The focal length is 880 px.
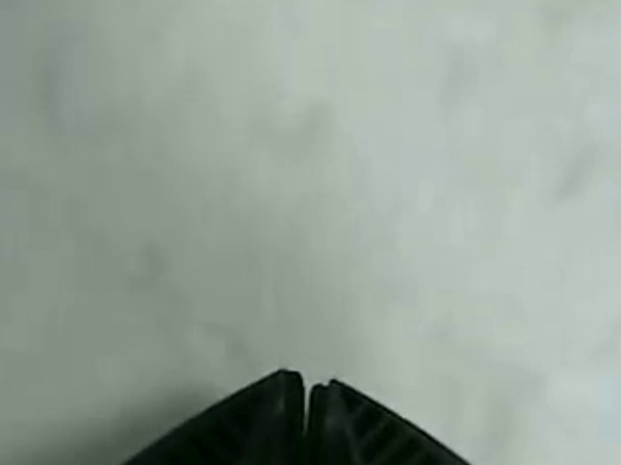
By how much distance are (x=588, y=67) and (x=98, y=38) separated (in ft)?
0.250

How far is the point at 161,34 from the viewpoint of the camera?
0.140 meters

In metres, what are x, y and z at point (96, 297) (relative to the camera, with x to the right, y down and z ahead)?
(-0.032, 0.010, 0.134)

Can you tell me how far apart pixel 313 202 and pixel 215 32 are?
3.0 centimetres

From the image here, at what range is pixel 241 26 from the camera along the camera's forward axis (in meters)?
0.140

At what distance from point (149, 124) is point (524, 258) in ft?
0.201

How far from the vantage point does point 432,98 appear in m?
0.138

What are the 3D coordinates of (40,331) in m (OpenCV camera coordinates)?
(-0.040, 0.015, 0.134)

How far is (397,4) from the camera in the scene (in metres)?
0.140

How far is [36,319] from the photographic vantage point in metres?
0.134

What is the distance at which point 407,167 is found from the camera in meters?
0.137

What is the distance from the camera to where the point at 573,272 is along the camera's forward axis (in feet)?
0.442

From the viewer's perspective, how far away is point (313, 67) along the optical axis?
0.139 m

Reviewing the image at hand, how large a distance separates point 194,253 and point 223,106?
0.076ft

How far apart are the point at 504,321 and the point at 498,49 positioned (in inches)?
1.68

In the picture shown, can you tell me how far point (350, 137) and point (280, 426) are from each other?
47 mm

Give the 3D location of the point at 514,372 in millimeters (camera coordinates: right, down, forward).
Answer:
(31, 21, 133)

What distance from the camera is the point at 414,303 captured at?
0.134 meters
